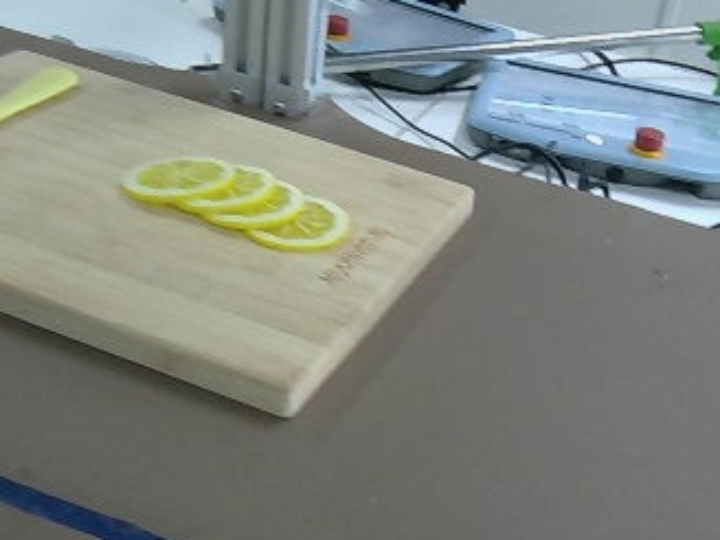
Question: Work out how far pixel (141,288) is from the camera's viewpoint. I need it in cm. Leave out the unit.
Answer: 48.1

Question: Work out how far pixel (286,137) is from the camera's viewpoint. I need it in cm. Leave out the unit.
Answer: 64.7

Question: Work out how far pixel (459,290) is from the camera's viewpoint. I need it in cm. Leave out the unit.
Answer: 54.4

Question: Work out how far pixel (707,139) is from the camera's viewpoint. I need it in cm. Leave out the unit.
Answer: 99.7

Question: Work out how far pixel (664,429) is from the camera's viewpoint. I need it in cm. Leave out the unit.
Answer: 45.7

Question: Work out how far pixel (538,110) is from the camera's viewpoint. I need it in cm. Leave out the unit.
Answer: 100.5

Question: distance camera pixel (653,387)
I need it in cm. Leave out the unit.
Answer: 48.6

